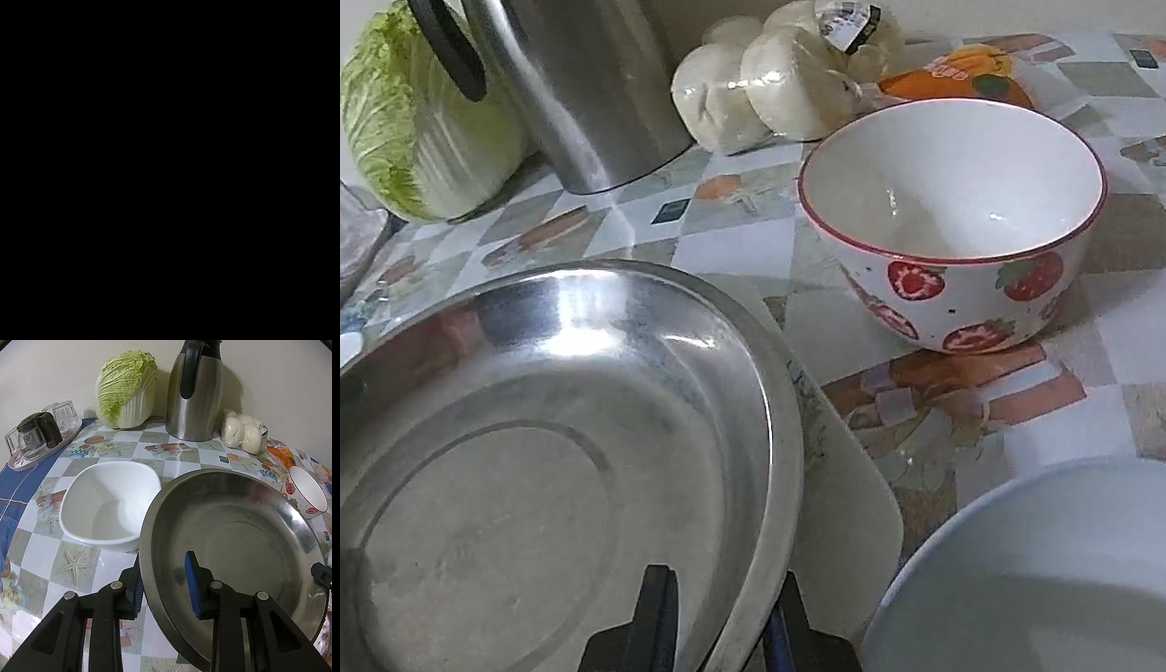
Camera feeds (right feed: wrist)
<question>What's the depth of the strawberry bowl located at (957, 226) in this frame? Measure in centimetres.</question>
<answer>24.8</answer>
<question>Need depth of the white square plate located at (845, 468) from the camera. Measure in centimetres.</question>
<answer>15.4</answer>
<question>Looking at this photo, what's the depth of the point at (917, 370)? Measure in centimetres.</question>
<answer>21.1</answer>
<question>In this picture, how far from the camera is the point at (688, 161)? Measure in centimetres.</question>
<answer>39.5</answer>
